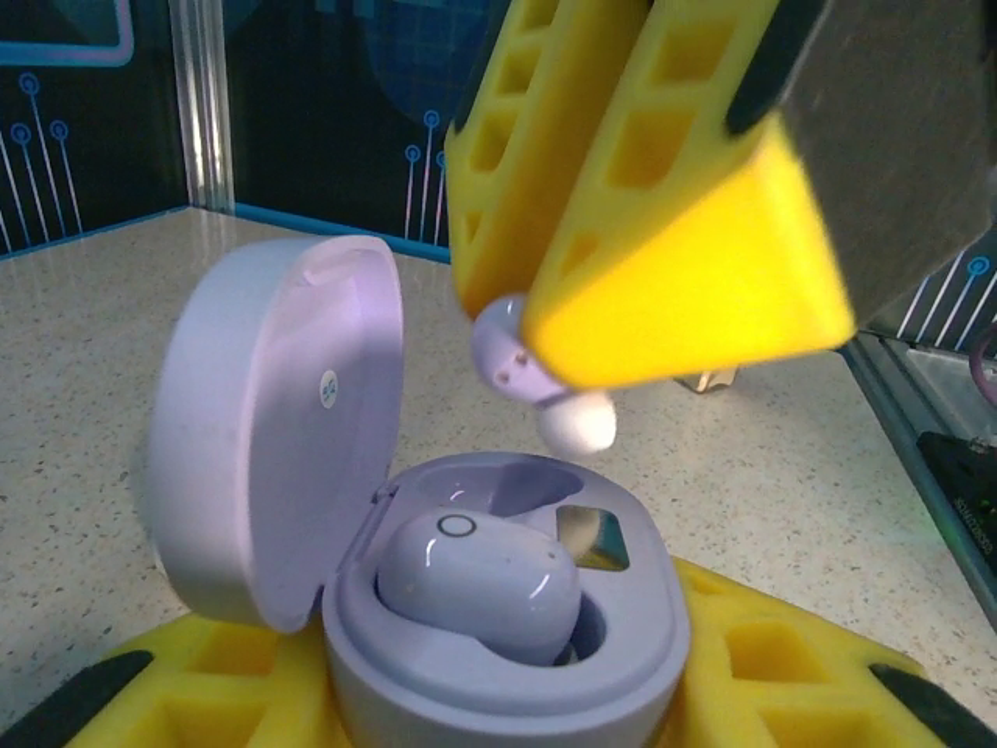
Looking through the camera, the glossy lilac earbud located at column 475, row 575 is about 58mm away.
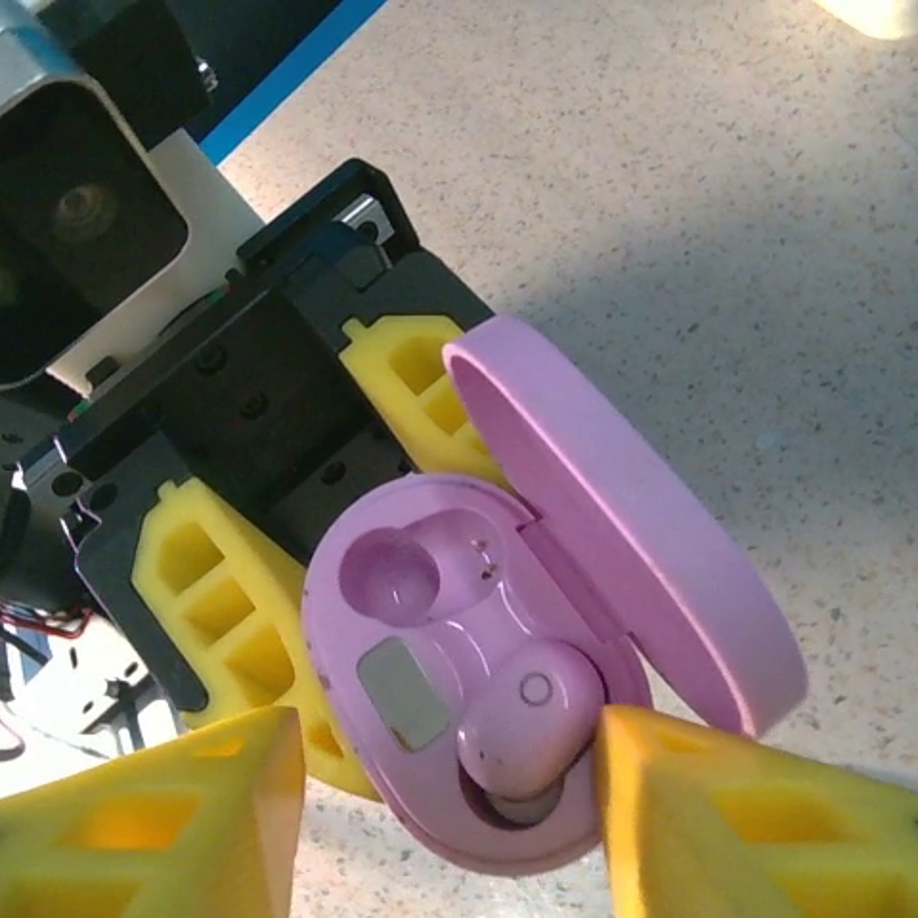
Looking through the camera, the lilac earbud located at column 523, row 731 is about 94mm away.
